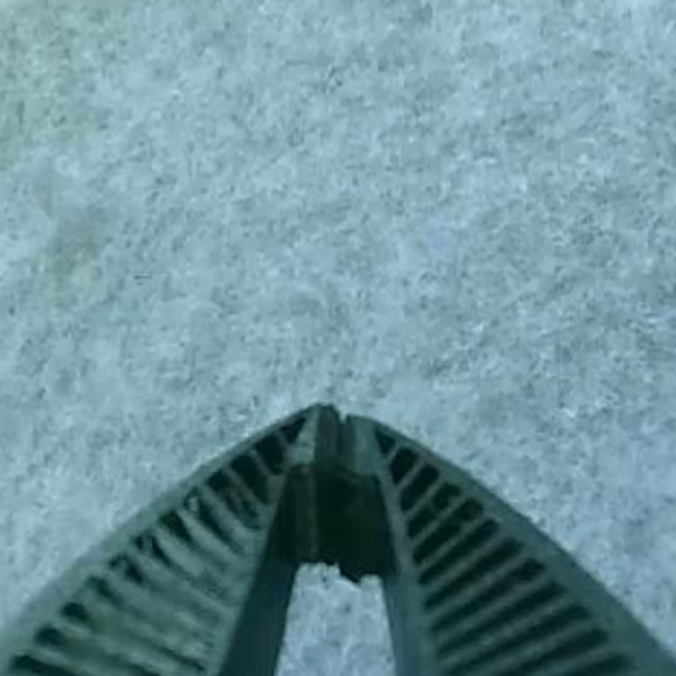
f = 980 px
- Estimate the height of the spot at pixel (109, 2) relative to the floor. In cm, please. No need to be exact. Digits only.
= 0
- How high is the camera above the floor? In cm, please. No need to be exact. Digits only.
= 16
